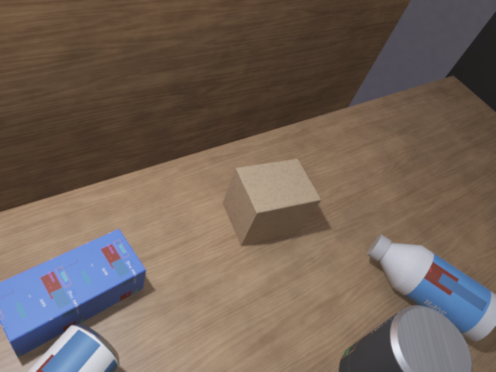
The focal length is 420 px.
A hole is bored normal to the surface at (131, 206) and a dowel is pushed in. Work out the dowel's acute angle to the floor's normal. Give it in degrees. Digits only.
0
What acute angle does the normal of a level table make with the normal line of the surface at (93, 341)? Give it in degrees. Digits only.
6
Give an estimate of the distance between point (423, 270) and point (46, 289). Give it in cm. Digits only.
37.8
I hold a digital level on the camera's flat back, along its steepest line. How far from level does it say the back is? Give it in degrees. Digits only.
41
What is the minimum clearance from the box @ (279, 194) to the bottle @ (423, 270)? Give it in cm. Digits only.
8.0
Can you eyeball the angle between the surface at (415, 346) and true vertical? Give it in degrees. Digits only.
90
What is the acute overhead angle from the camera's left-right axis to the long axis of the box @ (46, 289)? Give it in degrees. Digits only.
38
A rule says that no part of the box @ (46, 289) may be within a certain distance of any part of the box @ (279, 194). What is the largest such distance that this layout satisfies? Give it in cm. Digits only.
12.0
